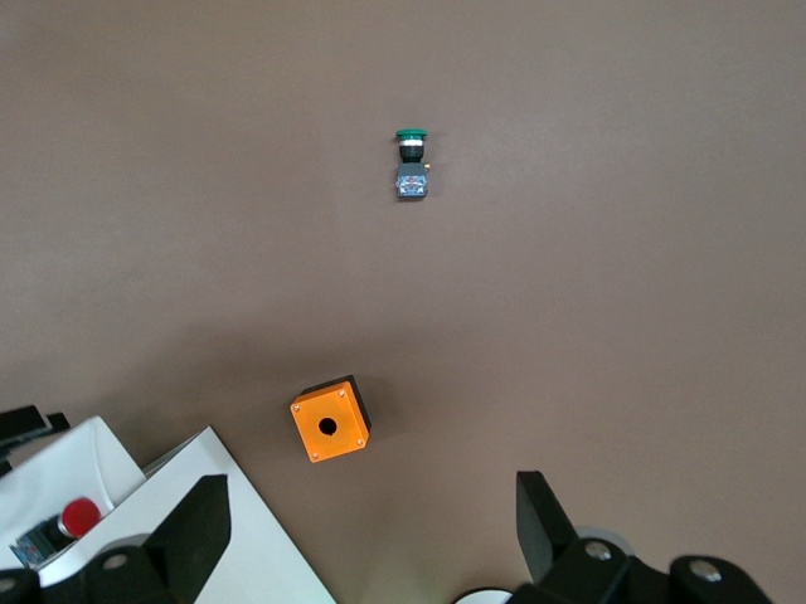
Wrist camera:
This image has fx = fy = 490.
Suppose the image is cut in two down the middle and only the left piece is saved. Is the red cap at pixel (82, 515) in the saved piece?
yes

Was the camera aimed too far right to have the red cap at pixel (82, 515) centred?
yes

